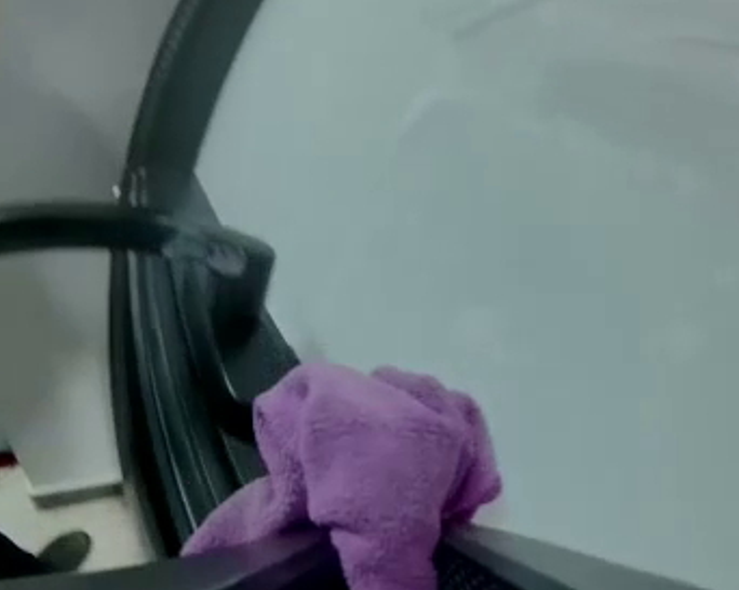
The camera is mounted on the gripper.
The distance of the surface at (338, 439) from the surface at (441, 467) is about 3.1 cm.
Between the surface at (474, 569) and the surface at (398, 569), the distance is 2.1 cm.
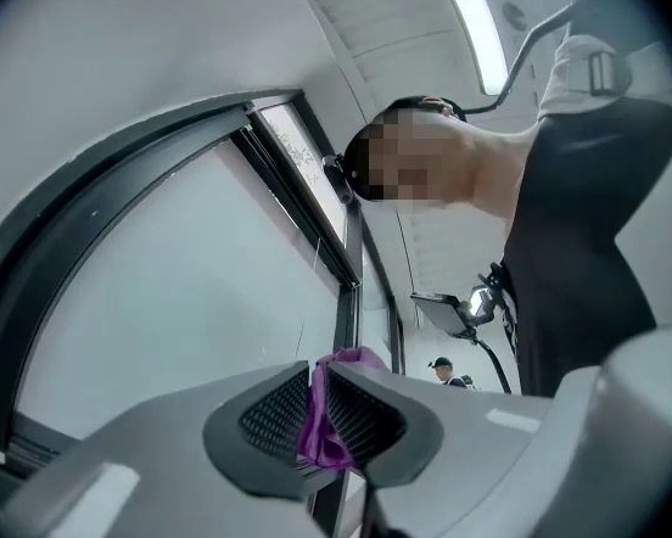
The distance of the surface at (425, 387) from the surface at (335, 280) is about 89.5 cm.
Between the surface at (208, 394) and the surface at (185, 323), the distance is 31.1 cm.
